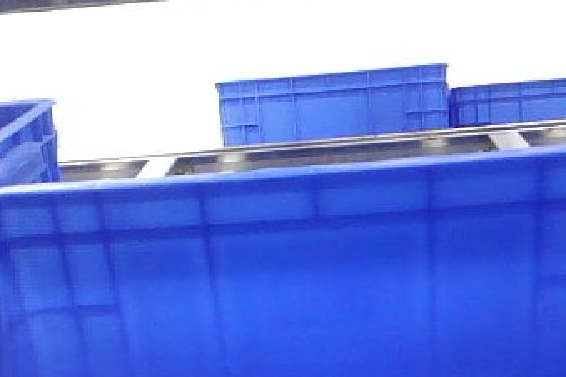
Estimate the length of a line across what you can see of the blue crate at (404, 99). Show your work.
True size ≈ 42.5 cm
Edges: (221, 114), (447, 96)
Size in the image = √((447 - 221)² + (114 - 96)²) = 227 px
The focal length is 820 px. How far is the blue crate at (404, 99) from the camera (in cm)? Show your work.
Distance = focal length · true size / size in the image = 820 · 42.5 / 227 = 153.5 cm
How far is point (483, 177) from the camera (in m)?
0.494
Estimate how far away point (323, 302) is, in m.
0.529
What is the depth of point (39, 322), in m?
0.544
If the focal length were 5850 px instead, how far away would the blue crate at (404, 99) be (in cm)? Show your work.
Distance = focal length · true size / size in the image = 5850 · 42.5 / 227 = 1095.3 cm
